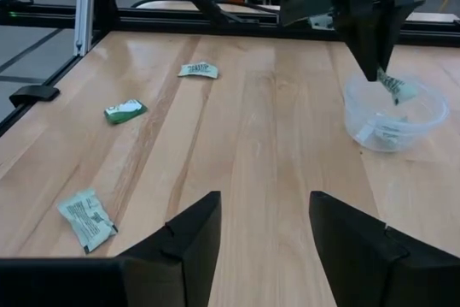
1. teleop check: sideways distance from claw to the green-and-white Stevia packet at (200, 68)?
left by 6.8 centimetres
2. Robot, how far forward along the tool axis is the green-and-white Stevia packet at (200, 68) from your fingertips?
approximately 35.4 centimetres
